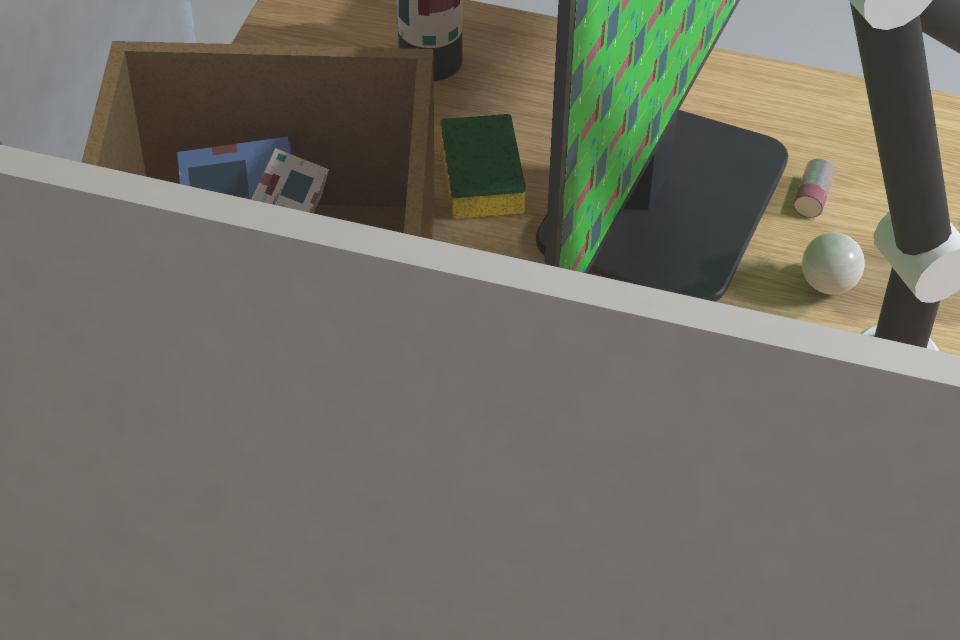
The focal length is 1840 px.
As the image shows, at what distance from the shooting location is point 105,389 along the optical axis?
108.4 centimetres

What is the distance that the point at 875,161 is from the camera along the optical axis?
5.413 feet

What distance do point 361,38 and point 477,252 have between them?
0.866 metres

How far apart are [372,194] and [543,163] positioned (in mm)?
162

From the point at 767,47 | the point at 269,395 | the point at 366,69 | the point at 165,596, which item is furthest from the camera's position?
the point at 767,47

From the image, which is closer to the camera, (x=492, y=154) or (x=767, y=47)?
(x=492, y=154)

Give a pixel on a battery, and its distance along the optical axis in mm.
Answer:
(814,188), 1588 mm

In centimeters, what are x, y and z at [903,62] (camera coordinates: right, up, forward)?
(26.9, 16.4, 116.8)

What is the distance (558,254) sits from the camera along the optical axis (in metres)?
1.297

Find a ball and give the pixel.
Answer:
[833,263]

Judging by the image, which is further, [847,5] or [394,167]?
[847,5]

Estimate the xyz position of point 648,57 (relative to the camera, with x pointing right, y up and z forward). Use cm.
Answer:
(12.5, 19.5, 136.5)

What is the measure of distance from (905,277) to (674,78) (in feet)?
0.844

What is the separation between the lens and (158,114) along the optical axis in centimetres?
152.8

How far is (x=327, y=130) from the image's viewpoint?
1.536 metres

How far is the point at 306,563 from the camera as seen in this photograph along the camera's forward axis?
1.158m

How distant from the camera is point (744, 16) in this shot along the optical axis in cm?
306.9

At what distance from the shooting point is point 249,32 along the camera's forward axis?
1763 mm

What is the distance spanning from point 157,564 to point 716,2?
67.4 cm
